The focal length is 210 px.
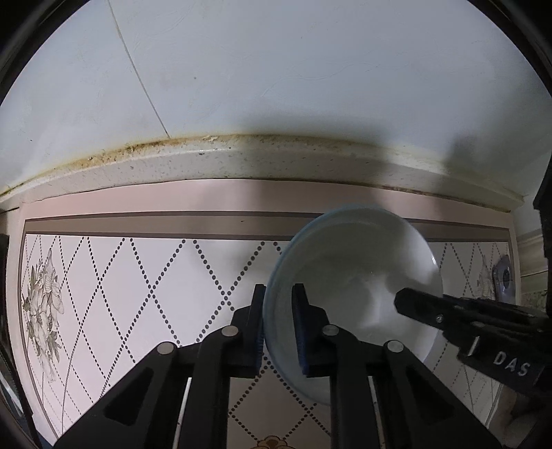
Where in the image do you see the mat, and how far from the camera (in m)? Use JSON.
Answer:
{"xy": [145, 276], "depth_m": 0.175}

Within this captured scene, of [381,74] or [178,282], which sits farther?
[178,282]

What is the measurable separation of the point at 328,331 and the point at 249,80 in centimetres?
17.9

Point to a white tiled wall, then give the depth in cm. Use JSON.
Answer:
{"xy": [276, 69], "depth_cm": 12.9}

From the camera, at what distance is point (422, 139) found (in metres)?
0.179

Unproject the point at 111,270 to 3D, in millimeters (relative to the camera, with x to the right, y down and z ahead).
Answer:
(-174, 40, 171)

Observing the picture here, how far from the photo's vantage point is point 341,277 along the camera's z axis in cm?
15.7

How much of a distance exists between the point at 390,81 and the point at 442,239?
0.657 ft

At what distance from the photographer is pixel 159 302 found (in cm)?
16.9

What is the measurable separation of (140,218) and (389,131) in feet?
0.900

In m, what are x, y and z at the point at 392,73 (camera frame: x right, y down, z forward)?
(0.093, -0.128, 0.114)

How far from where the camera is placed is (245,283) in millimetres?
181

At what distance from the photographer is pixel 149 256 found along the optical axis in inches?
7.07

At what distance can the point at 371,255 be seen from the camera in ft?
0.479

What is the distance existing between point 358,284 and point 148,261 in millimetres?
192

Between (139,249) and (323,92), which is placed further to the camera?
(139,249)

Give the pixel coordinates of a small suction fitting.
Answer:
(504,276)

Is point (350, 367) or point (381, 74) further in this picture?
point (381, 74)

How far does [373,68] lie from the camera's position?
4.50 inches

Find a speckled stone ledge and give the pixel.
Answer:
[242, 159]

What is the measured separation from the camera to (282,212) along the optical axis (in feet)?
0.648
